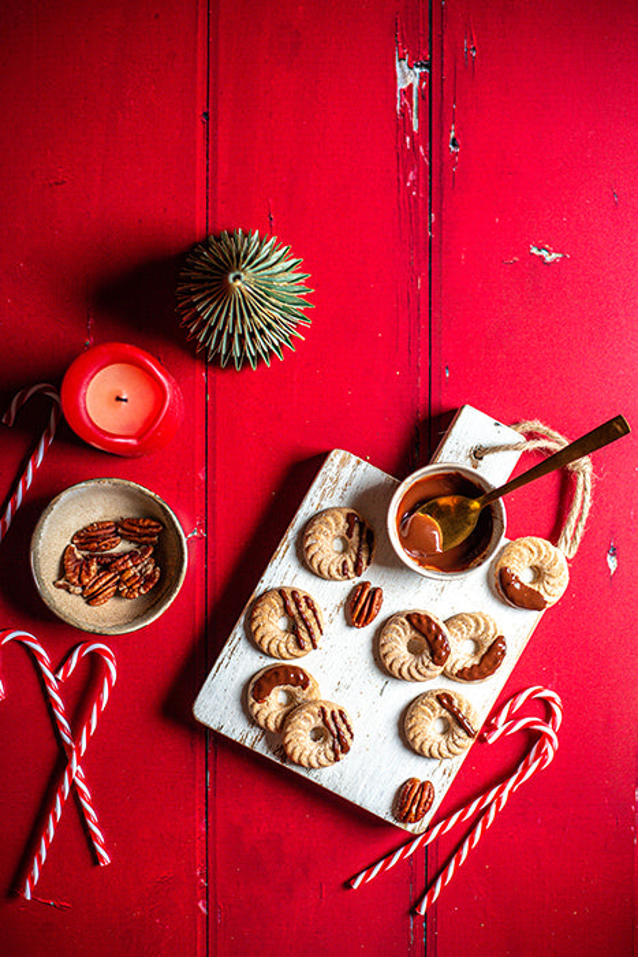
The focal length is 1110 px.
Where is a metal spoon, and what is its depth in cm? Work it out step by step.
Location: (470, 509)
Edge pixels: (437, 525), (626, 421)
Size in the image = √((626 − 437)² + (525 − 421)²) = 216 px
Physical size ≈ 12.9 cm
Depth = focal length × physical size / size in the image = 1110 × 12.9 / 216 = 66.3 cm
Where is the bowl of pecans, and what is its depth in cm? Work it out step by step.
Location: (108, 555)
Edge pixels: (58, 495), (159, 615)
Size in the image = √((159 − 58)² + (615 − 495)²) = 157 px
Physical size ≈ 9.7 cm
Depth = focal length × physical size / size in the image = 1110 × 9.7 / 157 = 68.6 cm
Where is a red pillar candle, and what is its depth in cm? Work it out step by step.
Location: (122, 399)
Edge pixels: (67, 371), (176, 429)
Size in the image = √((176 − 67)² + (429 − 371)²) = 123 px
Physical size ≈ 7.3 cm
Depth = focal length × physical size / size in the image = 1110 × 7.3 / 123 = 65.9 cm
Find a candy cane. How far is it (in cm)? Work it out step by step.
Location: (73, 762)
Edge pixels: (29, 896), (100, 644)
Size in the image = √((100 − 29)² + (896 − 644)²) = 262 px
Physical size ≈ 16.5 cm
Depth = focal length × physical size / size in the image = 1110 × 16.5 / 262 = 69.9 cm
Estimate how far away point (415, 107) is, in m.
0.725
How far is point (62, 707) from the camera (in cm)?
70.1
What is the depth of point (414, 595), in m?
0.696
